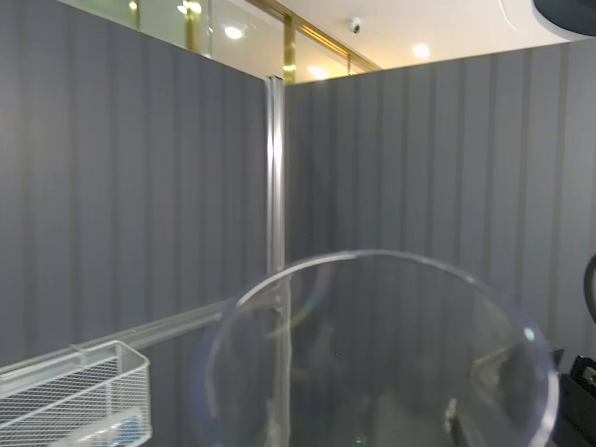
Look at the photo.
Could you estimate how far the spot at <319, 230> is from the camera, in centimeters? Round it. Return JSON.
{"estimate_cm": 89}
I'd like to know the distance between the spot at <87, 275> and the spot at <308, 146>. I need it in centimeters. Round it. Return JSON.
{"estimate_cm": 49}
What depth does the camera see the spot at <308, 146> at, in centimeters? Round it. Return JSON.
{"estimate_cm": 89}
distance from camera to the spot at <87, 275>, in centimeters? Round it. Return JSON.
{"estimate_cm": 66}
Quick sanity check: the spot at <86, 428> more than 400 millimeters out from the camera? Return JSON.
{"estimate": true}
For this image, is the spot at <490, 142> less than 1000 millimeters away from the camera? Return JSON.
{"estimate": true}
